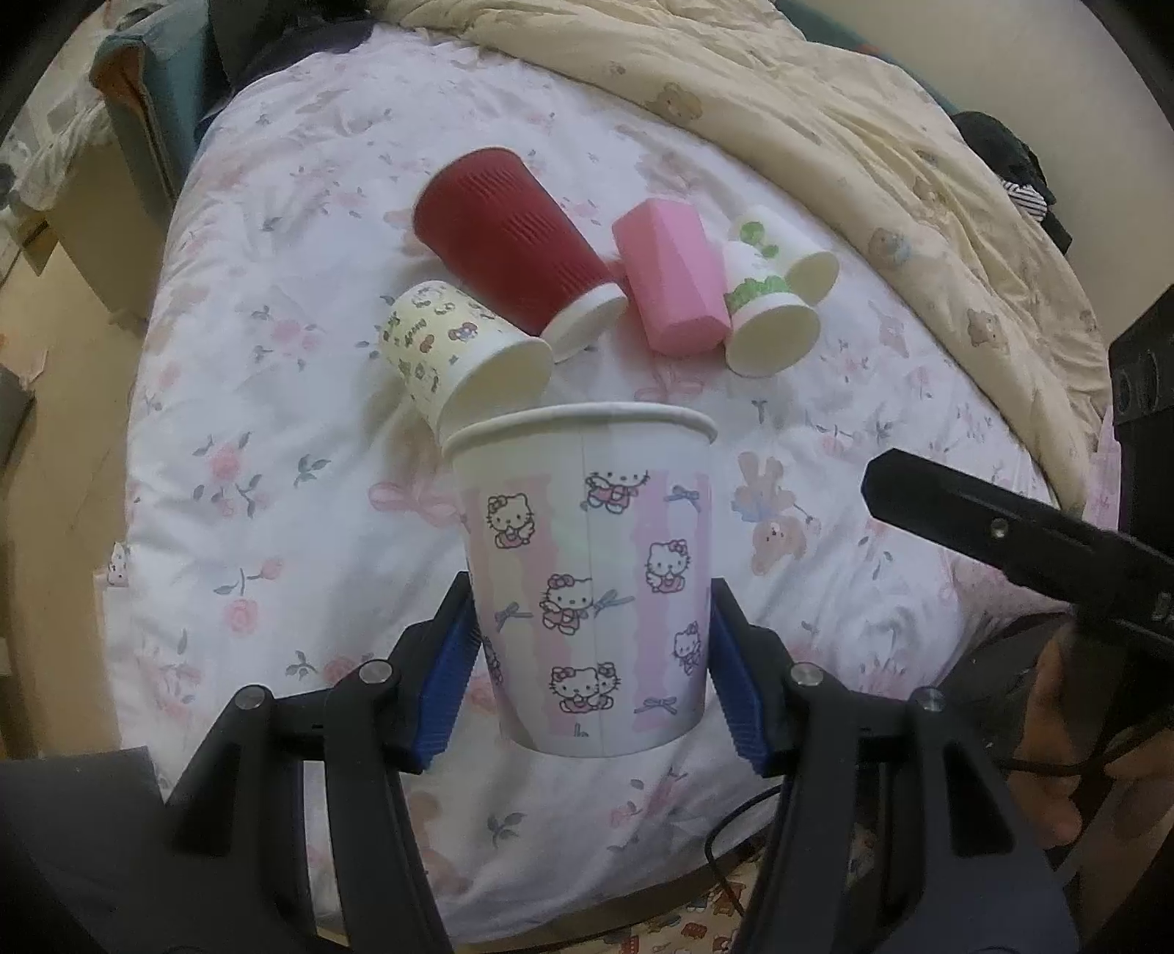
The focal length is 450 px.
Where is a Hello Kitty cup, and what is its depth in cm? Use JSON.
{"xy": [585, 505], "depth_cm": 8.3}
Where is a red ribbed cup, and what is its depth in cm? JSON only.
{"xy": [483, 213], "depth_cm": 22.0}
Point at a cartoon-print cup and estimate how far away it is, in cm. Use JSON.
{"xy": [467, 365], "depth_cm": 17.8}
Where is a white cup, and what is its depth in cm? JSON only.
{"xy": [772, 323], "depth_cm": 26.0}
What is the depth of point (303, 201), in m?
0.263
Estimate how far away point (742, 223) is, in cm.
32.2
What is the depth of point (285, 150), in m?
0.273
